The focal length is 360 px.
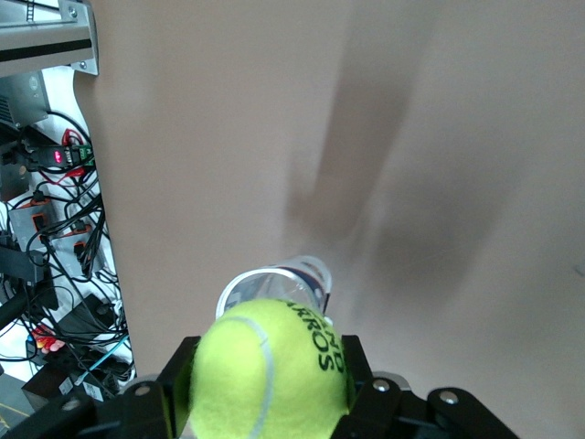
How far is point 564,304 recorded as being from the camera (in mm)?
431

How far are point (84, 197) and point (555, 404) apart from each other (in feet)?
2.66

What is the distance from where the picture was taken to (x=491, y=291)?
451 millimetres

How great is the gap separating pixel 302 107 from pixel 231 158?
0.12 m

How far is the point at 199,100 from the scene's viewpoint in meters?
0.43

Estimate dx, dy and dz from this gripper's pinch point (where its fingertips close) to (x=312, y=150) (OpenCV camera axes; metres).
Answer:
(0.032, -0.144, 0.262)

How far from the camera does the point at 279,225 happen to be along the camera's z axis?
49.9 centimetres

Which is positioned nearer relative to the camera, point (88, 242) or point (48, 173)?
point (48, 173)

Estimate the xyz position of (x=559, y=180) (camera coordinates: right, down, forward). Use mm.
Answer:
(275, -42, 363)

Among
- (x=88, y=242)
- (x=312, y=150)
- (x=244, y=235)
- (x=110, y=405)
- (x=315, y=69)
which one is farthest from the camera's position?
(x=88, y=242)

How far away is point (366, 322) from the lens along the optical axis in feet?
1.78

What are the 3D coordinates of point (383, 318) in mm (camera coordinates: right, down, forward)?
(133, 147, 531)

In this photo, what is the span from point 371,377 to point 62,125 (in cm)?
59.8

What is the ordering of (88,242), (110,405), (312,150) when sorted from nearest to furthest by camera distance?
(110,405)
(312,150)
(88,242)

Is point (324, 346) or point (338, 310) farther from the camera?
point (338, 310)

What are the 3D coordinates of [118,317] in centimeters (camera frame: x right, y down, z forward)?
(-39.2, 21.5, 78.0)

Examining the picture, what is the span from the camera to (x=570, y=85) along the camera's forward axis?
1.060 ft

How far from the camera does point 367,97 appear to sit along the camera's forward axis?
37.7 centimetres

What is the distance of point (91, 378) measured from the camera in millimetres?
899

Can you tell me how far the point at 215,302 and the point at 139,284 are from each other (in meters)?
0.16

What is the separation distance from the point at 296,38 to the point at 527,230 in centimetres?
33.2

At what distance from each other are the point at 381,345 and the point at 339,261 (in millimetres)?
172

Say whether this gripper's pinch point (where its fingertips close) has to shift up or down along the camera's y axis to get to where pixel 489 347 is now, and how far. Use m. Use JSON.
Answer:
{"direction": "down", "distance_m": 0.121}

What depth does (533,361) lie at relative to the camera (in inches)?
19.15

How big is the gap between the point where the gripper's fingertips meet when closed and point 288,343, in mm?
44

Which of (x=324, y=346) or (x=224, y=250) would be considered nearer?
(x=324, y=346)

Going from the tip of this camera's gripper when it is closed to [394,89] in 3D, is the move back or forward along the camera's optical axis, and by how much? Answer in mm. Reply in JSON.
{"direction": "forward", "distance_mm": 201}
